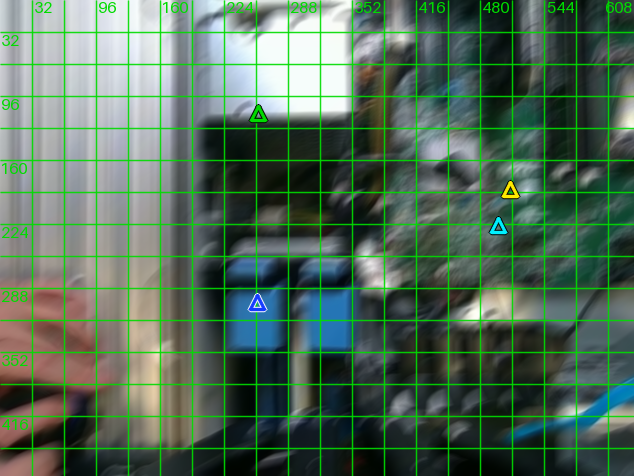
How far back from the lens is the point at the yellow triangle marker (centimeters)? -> 30.8
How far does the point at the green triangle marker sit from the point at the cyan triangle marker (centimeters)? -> 22.6
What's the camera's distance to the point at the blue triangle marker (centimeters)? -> 17.0
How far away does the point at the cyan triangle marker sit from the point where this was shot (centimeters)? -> 30.8
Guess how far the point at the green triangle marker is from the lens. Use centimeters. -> 16.3
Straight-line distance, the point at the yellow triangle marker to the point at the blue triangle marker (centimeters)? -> 23.7
